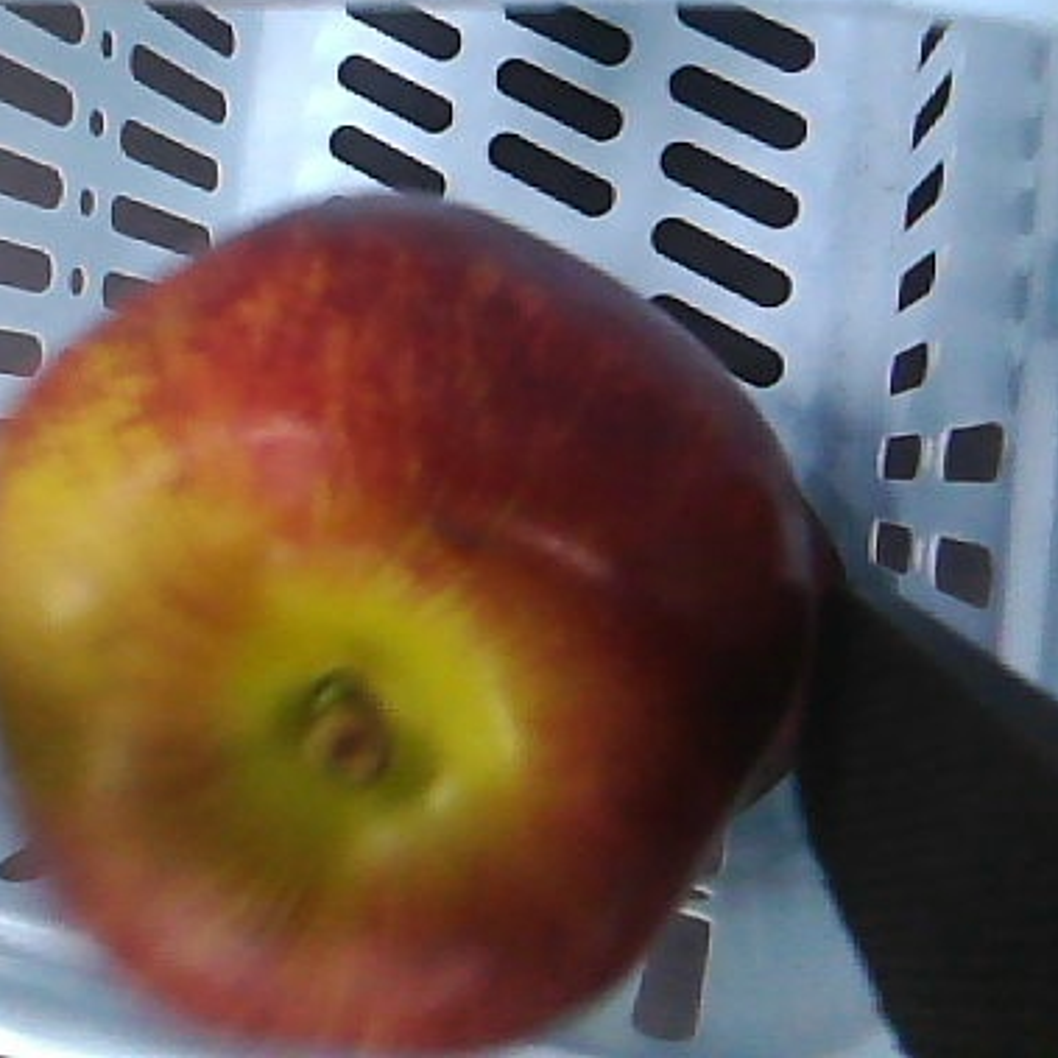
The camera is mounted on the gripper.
The apple located at 397,623: how wide? Use cm. No need to be exact. Reply in plain English.
=> 7 centimeters or so.
Guess how far the apple located at 397,623 is from the lens. Use cm. No need to be exact. Reply in plain English.
=> 11 centimeters from the camera.
